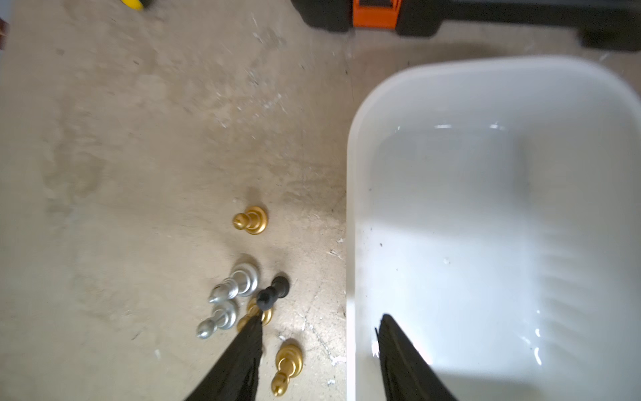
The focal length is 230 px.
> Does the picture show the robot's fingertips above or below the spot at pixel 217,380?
Above.
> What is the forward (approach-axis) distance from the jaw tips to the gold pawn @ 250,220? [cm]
Approximately 9.9 centimeters.
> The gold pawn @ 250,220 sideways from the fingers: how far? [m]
0.059 meters to the left.
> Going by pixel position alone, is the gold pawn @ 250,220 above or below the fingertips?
Above.
